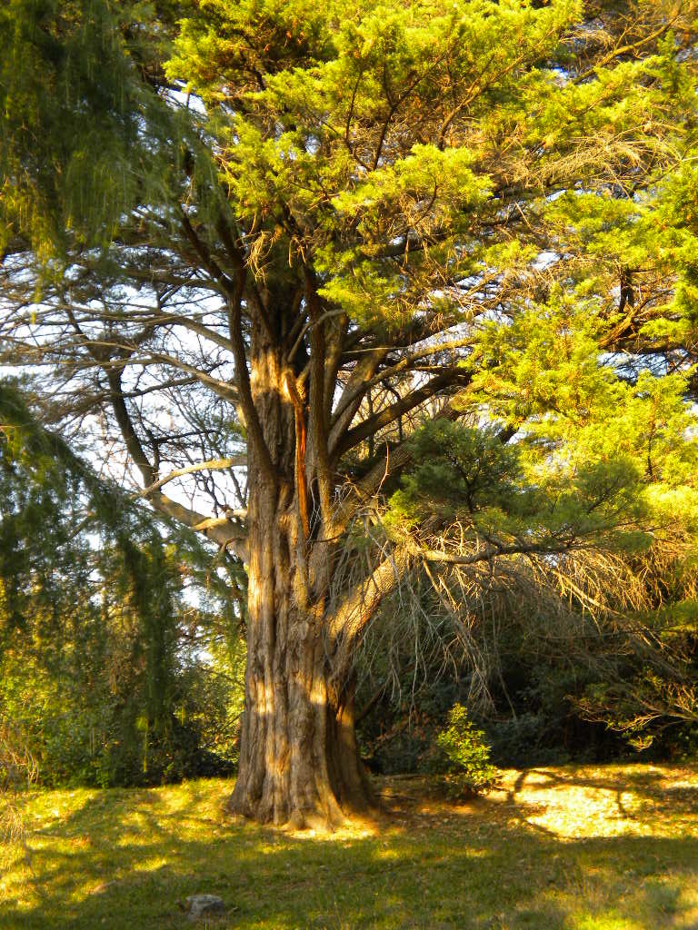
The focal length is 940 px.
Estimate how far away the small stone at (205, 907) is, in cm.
756.2
